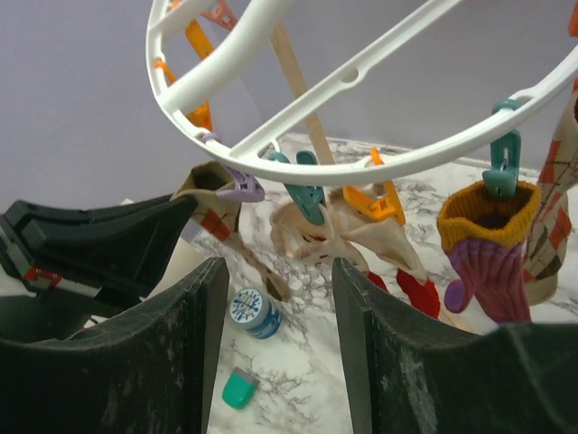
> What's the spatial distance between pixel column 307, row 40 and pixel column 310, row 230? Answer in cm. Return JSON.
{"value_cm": 52.2}
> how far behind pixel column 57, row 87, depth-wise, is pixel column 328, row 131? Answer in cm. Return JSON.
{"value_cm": 26.8}
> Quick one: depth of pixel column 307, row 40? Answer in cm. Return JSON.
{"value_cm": 65.4}
